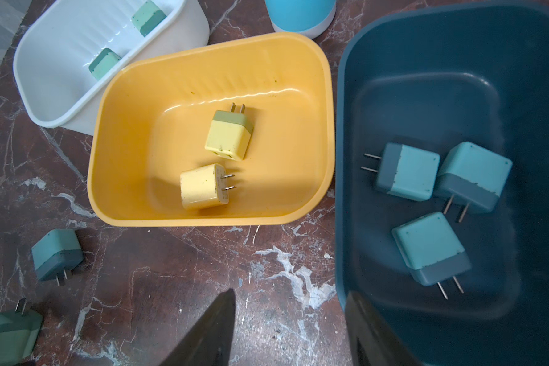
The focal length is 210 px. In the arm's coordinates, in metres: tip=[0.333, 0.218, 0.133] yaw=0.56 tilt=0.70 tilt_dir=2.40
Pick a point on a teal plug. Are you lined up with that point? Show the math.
Teal plug: at (56, 251)
Going straight down, the gripper lands at: (316, 261)
Gap right in the picture: about -0.312 m
Gap up in the picture: about 0.003 m
Picture right, in the arm's axes = (cos(yaw), sin(yaw)) = (cos(0.56), sin(0.56)) = (0.847, 0.531)
Picture up, in the arm's axes = (-sin(yaw), cos(yaw)) = (-0.531, 0.847)
Move = gap right * picture right + gap up * picture up = -0.312 * (0.847, 0.531) + 0.003 * (-0.531, 0.847) = (-0.266, -0.163) m
New position = tip + move = (0.333, 0.218) + (-0.266, -0.163) = (0.067, 0.055) m
Length of the move = sqrt((-0.266)^2 + (-0.163)^2) = 0.312 m
Lined up (within 0.02 m)? 0.312 >= 0.02, so no
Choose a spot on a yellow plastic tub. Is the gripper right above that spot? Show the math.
Yellow plastic tub: at (268, 72)
Going straight down, the gripper lands at: (316, 261)
Gap right in the picture: about -0.045 m
Gap up in the picture: about 0.188 m
Picture right, in the arm's axes = (cos(yaw), sin(yaw)) = (cos(0.56), sin(0.56)) = (0.847, 0.531)
Picture up, in the arm's axes = (-sin(yaw), cos(yaw)) = (-0.531, 0.847)
Move = gap right * picture right + gap up * picture up = -0.045 * (0.847, 0.531) + 0.188 * (-0.531, 0.847) = (-0.138, 0.135) m
New position = tip + move = (0.333, 0.218) + (-0.138, 0.135) = (0.195, 0.353) m
Length of the move = sqrt((-0.138)^2 + 0.135^2) = 0.193 m
Lined up (within 0.02 m)? 0.193 >= 0.02, so no
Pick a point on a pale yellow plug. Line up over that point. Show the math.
Pale yellow plug: at (204, 189)
Going straight down, the gripper lands at: (316, 261)
Gap right in the picture: about -0.113 m
Gap up in the picture: about 0.068 m
Picture right, in the arm's axes = (cos(yaw), sin(yaw)) = (cos(0.56), sin(0.56)) = (0.847, 0.531)
Picture up, in the arm's axes = (-sin(yaw), cos(yaw)) = (-0.531, 0.847)
Move = gap right * picture right + gap up * picture up = -0.113 * (0.847, 0.531) + 0.068 * (-0.531, 0.847) = (-0.132, -0.002) m
New position = tip + move = (0.333, 0.218) + (-0.132, -0.002) = (0.201, 0.216) m
Length of the move = sqrt((-0.132)^2 + (-0.002)^2) = 0.132 m
Lined up before moving (within 0.02 m)? 0.132 >= 0.02, so no
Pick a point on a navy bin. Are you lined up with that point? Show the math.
Navy bin: at (477, 72)
Going straight down, the gripper lands at: (316, 261)
Gap right in the picture: about 0.162 m
Gap up in the picture: about 0.171 m
Picture right, in the arm's axes = (cos(yaw), sin(yaw)) = (cos(0.56), sin(0.56)) = (0.847, 0.531)
Picture up, in the arm's axes = (-sin(yaw), cos(yaw)) = (-0.531, 0.847)
Move = gap right * picture right + gap up * picture up = 0.162 * (0.847, 0.531) + 0.171 * (-0.531, 0.847) = (0.046, 0.231) m
New position = tip + move = (0.333, 0.218) + (0.046, 0.231) = (0.379, 0.449) m
Length of the move = sqrt(0.046^2 + 0.231^2) = 0.236 m
Lined up (within 0.02 m)? 0.236 >= 0.02, so no
